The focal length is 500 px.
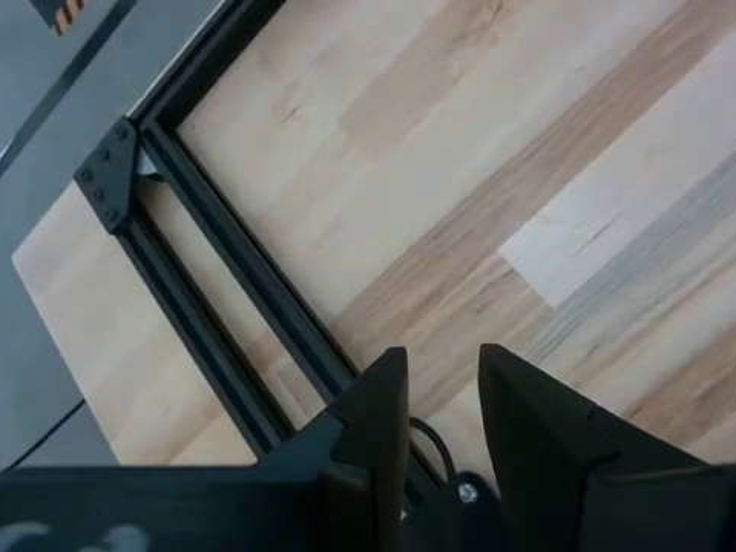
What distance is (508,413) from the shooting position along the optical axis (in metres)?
0.082

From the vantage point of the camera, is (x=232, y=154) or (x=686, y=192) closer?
(x=686, y=192)

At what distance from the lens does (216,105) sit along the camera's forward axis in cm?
35.7

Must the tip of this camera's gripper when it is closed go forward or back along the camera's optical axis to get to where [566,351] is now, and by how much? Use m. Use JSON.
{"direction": "forward", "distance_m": 0.141}

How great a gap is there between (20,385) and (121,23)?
4.170ft

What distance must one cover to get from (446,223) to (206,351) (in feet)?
0.555

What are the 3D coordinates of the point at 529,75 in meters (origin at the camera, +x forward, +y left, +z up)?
(0.273, -0.091, 0.112)

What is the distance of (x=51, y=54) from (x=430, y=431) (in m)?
2.170

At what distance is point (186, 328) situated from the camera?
321 millimetres

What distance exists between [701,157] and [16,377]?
2069mm

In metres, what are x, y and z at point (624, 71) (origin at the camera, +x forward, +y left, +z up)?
(0.253, -0.135, 0.108)

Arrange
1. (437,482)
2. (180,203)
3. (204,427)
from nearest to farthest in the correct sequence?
(437,482), (204,427), (180,203)

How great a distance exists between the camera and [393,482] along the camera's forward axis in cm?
7.3

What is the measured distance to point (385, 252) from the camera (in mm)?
295

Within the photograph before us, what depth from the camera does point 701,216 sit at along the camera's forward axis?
0.761 feet

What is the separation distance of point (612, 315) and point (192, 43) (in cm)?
31.7

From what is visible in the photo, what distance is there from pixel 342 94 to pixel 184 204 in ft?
0.412

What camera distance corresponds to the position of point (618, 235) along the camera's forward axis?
0.246 metres

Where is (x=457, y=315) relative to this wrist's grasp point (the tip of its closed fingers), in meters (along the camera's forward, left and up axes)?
(0.166, -0.034, -0.002)

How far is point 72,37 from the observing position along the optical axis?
182.3cm

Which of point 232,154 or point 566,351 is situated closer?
point 566,351

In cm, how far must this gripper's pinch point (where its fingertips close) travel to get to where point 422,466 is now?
17.9

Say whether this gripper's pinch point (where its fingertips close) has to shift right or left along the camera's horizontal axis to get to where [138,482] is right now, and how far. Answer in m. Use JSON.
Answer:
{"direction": "left", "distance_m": 0.033}

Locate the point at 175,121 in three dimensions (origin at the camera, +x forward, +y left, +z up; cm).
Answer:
(36.3, 13.7, 11.0)

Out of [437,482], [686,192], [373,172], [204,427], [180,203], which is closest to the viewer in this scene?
[686,192]

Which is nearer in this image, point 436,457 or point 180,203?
point 436,457

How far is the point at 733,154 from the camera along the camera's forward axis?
22.9cm
